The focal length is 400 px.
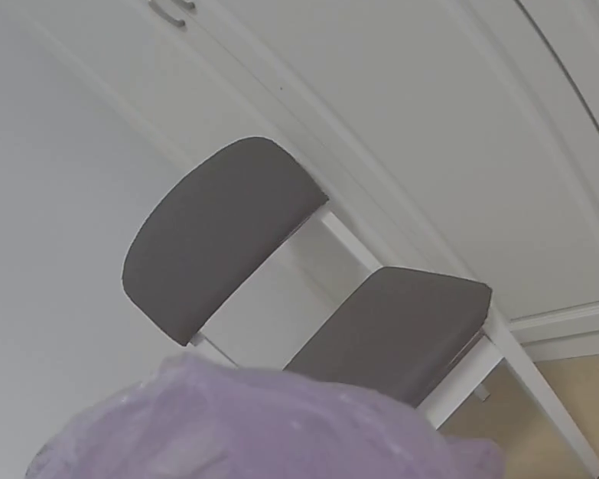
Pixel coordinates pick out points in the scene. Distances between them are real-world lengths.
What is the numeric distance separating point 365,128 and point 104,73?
67.0 centimetres

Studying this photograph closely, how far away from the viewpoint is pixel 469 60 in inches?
19.72

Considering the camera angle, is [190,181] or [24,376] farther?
[24,376]

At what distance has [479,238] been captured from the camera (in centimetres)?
66.8

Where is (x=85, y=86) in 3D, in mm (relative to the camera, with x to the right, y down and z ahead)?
(-558, -420, 1015)

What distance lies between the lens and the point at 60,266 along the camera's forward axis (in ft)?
3.294

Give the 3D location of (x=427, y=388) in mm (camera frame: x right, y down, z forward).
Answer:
(137, 156, 388)

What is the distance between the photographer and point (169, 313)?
0.711 m

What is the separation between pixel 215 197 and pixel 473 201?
44.5cm

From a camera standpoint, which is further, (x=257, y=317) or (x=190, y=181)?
(x=257, y=317)

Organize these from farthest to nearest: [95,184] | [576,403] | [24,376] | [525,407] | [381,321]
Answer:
[95,184] → [24,376] → [525,407] → [576,403] → [381,321]

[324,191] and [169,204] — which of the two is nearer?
[169,204]

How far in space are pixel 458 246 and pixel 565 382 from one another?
37.9 centimetres

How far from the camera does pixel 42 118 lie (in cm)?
104.5

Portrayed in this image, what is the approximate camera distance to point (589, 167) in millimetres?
475

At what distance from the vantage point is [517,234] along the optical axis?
0.615m

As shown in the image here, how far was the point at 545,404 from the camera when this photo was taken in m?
0.432

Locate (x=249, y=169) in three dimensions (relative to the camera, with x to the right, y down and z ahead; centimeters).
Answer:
(-8.9, -12.6, 73.8)

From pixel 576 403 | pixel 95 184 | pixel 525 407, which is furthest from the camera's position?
pixel 95 184

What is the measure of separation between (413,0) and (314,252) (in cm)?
59.8

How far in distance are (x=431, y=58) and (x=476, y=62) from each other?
62 mm

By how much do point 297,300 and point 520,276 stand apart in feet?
2.514

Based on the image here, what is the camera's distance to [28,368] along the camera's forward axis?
0.900m
